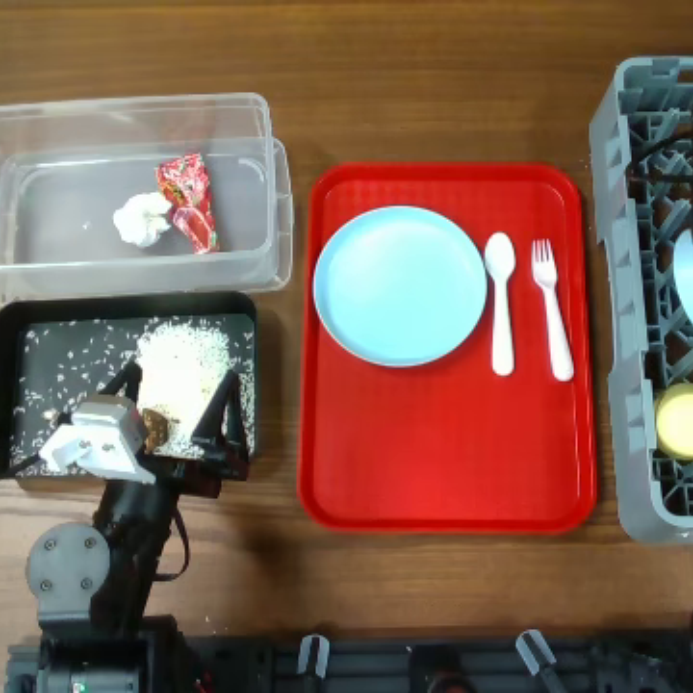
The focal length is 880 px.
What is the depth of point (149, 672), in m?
0.635
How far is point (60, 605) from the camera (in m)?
0.576
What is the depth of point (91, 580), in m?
0.582
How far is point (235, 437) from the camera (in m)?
0.723
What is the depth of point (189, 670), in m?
0.730
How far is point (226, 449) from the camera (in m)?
0.682
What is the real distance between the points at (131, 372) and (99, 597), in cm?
22.5
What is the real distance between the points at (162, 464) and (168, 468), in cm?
1.2
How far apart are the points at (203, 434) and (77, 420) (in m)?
0.114
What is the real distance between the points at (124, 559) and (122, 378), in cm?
18.4
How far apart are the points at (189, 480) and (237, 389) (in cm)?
9.1
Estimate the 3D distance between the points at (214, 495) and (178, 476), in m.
0.054
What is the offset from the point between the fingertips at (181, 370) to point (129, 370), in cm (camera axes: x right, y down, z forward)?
-4.7, 0.0, 0.9
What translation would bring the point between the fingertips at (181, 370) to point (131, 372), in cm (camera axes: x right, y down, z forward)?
-4.6, 0.2, 1.2
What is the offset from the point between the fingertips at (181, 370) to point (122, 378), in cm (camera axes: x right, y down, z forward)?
-5.0, 0.6, -0.1
